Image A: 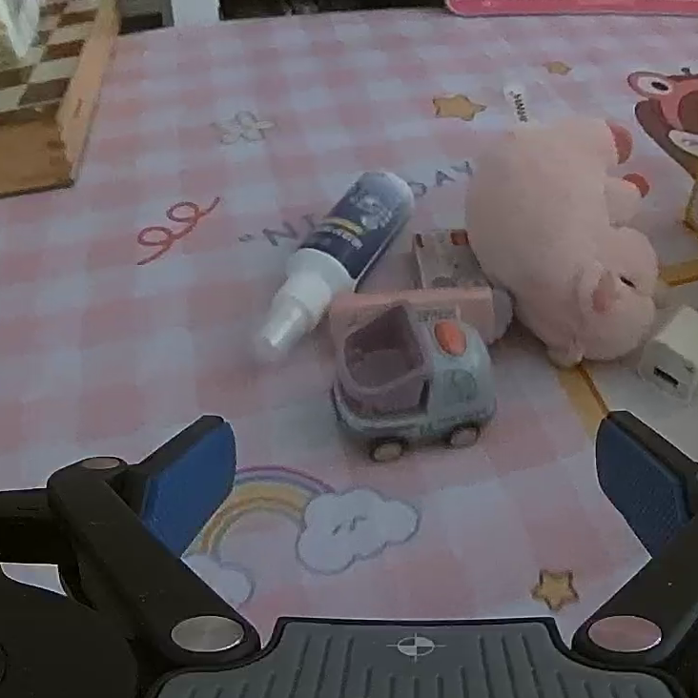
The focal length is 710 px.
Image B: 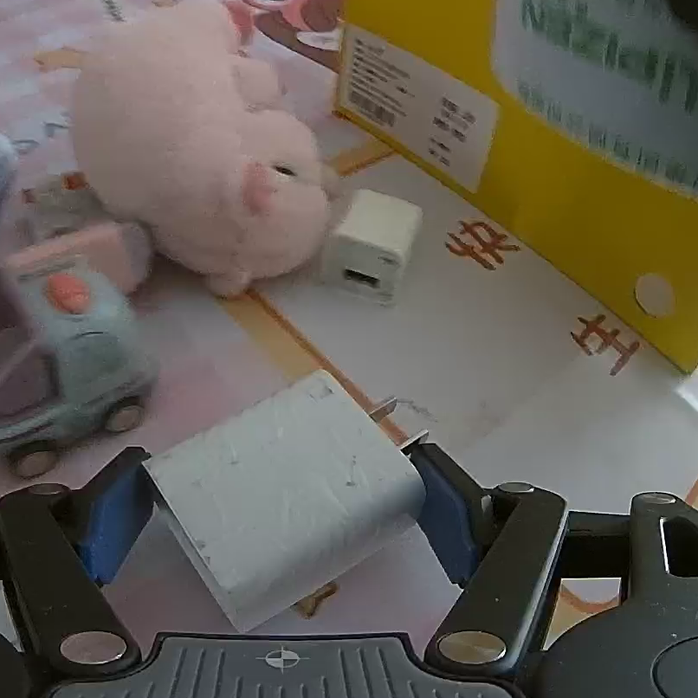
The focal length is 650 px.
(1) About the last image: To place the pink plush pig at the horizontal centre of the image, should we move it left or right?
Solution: Right.
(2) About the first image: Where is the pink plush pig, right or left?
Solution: Right.
